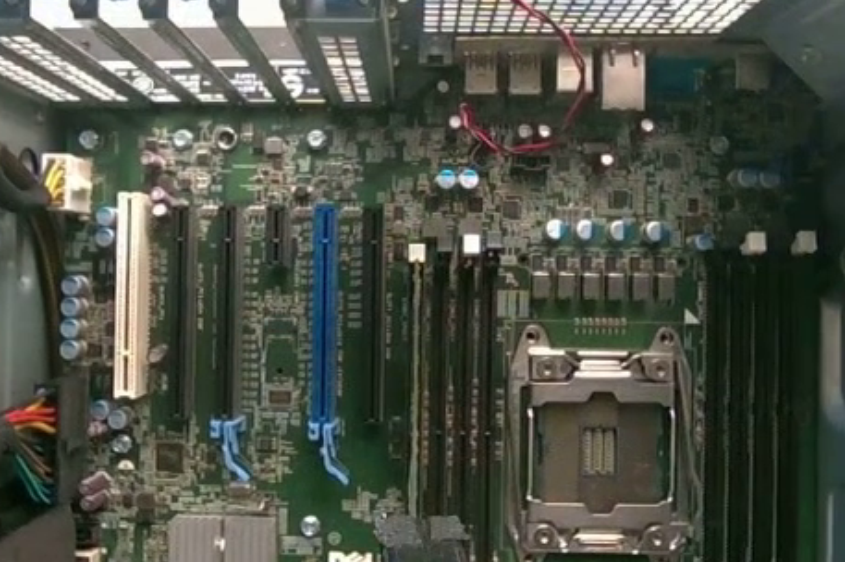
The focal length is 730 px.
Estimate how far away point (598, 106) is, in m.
0.288
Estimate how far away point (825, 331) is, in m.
0.308
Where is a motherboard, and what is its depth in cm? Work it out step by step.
Location: (346, 322)
Edges: (84, 361), (812, 361)
Apparent span = 812 - 84 = 728 px
Physical span ~ 31.6 cm
Distance = focal length * physical span / apparent span = 730 * 31.6 / 728 = 31.7 cm
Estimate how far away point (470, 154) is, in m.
0.316
